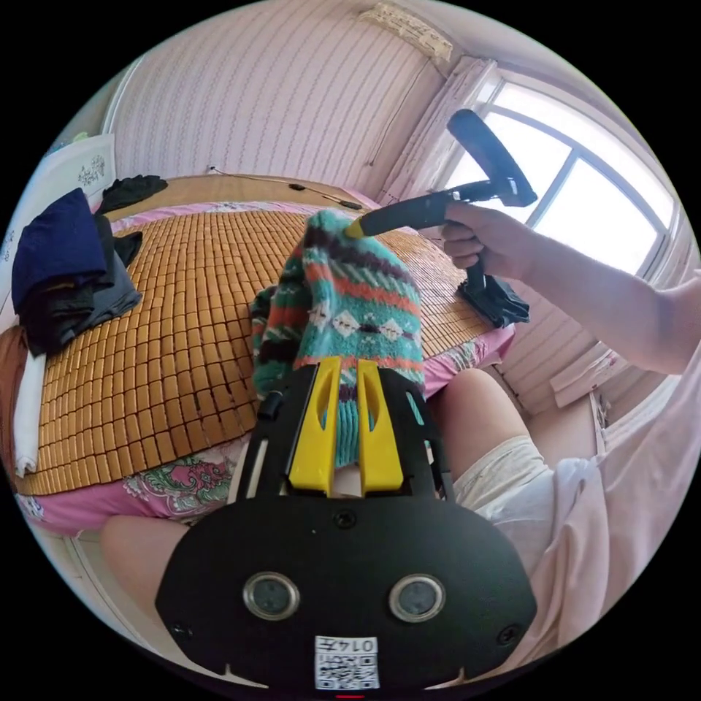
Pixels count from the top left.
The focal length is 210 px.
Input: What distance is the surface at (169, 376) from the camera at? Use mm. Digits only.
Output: 302
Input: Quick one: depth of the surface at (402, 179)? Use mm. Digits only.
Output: 2085
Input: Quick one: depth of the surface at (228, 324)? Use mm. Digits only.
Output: 420
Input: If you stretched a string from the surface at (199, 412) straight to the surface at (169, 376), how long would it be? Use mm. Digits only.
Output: 105
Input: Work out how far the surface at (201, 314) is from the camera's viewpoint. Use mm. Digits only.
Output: 403
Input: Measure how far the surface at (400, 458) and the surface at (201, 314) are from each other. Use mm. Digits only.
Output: 520
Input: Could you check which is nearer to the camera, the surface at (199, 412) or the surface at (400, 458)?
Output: surface at (400, 458)
